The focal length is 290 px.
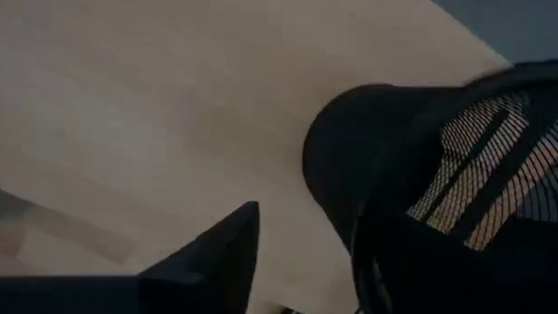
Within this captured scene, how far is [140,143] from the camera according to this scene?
0.15 metres

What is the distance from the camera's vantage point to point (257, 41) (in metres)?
0.14

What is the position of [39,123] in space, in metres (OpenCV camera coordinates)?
(-0.118, -0.017, 0.146)

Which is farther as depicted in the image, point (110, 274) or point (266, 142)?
point (110, 274)

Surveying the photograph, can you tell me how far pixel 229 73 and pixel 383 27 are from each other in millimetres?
82

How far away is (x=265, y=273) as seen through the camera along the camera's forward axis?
6.96 inches

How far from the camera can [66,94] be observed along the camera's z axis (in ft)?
0.47

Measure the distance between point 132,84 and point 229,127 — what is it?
2.01 inches

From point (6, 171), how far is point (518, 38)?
446mm

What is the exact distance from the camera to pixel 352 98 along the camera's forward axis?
0.14m

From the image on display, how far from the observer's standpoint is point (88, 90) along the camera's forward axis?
0.14m

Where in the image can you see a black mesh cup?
(446, 168)

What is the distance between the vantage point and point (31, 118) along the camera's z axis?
5.72 inches

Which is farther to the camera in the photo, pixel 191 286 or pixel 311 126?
pixel 311 126

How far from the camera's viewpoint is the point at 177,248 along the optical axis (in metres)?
0.17

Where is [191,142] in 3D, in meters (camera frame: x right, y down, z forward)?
(-0.046, -0.008, 0.154)

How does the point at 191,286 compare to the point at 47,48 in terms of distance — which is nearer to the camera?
the point at 191,286

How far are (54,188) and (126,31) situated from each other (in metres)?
0.09
